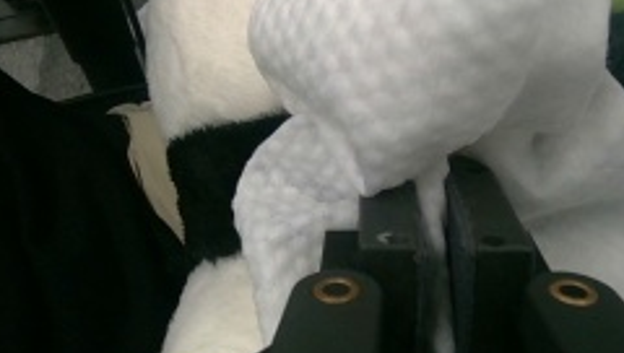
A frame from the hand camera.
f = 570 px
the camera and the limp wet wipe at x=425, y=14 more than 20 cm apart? No
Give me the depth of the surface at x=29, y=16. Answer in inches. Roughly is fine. 52
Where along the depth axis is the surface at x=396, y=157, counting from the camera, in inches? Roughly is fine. 3
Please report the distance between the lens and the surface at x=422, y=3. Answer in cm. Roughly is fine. 8
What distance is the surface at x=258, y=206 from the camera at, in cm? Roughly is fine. 11
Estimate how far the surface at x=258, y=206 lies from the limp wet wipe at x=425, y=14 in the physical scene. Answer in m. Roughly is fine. 0.05
